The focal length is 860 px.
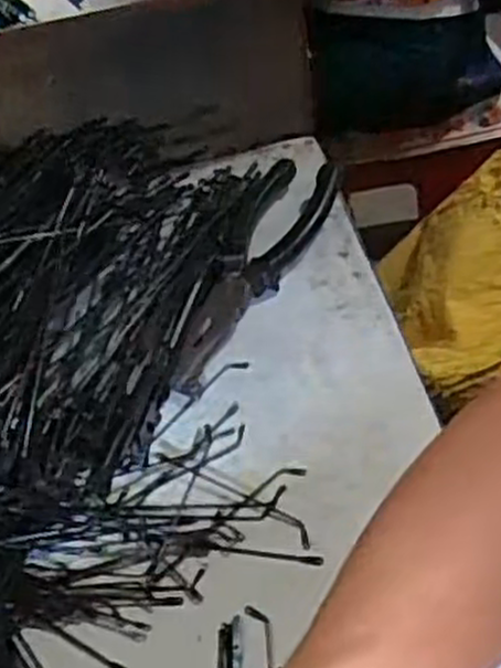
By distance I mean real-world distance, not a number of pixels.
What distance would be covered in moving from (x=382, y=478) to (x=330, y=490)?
2.4cm

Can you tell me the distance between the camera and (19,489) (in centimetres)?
40.5

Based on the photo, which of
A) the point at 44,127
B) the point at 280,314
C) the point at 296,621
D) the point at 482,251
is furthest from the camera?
the point at 482,251

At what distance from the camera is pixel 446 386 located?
59.4 cm

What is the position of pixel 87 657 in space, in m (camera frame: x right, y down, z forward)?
(-0.067, 0.132, 0.367)

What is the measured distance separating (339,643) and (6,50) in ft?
1.36

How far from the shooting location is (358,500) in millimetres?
395

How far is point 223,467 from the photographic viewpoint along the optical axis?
0.42 m

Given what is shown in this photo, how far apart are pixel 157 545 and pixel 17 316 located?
0.471 ft

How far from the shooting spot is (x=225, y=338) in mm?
472

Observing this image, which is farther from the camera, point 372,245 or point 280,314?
point 372,245

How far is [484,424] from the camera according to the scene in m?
0.32

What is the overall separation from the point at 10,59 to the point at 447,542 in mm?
403

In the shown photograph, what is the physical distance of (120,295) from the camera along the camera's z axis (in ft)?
1.61

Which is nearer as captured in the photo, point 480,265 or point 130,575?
point 130,575

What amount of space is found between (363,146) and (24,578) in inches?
30.24

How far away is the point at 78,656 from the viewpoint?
1.206ft

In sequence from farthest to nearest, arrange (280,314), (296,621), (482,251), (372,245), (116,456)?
(372,245) > (482,251) > (280,314) > (116,456) > (296,621)

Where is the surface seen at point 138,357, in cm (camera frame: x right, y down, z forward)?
(-6.0, 1.2, 46.7)

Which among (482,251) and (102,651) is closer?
(102,651)

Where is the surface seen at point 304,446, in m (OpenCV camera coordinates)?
(0.026, 0.054, 0.420)

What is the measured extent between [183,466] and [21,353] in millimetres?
103

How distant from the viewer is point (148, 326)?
0.48m
